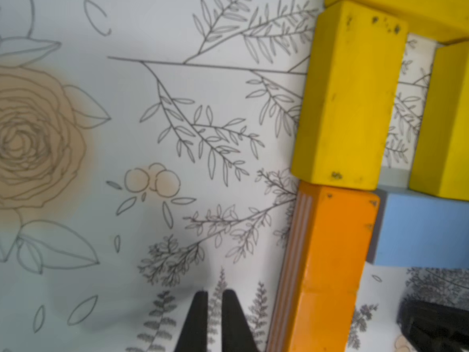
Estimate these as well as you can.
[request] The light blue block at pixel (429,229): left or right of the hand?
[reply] right
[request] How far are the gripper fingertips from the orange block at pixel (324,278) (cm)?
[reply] 4.3 centimeters
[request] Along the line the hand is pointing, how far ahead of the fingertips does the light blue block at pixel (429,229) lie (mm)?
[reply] 23 millimeters
